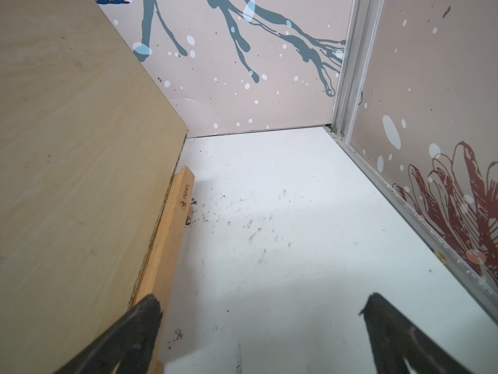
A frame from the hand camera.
Q: fingertip offset to the smooth plywood board at pixel column 76, row 130 in gripper frame in centimetres?
The fingertips need to go 14.0 centimeters left, 5.2 centimeters up and 9.2 centimeters forward.
